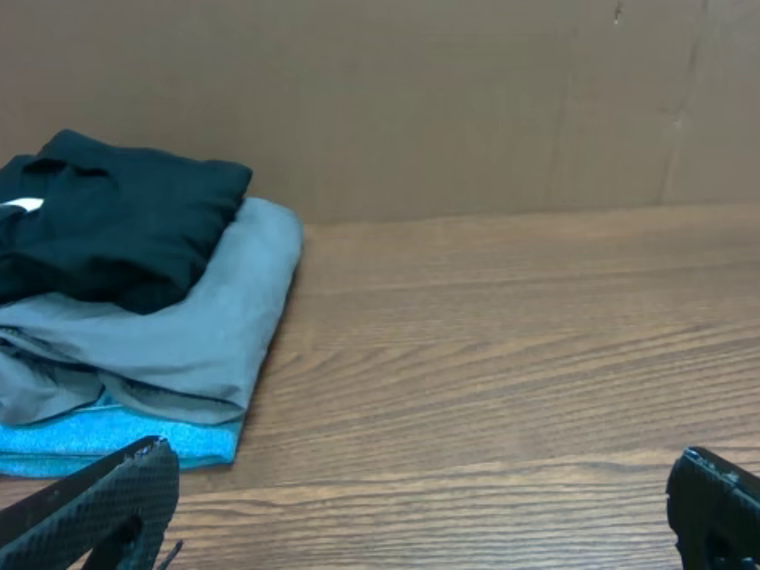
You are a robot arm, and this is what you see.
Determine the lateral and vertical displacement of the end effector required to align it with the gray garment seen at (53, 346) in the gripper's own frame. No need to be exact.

To line the gripper up with the gray garment seen at (53, 346) in its own frame, it should move 213 mm left and 89 mm down.

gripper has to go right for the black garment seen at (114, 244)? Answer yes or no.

No

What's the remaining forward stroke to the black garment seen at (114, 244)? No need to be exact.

231 mm from the fingertips.

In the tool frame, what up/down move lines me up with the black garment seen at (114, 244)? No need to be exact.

The gripper's vertical error to the black garment seen at (114, 244), expressed in its own frame, is 49 mm down.

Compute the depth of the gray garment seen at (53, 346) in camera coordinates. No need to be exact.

Looks like 293 mm.

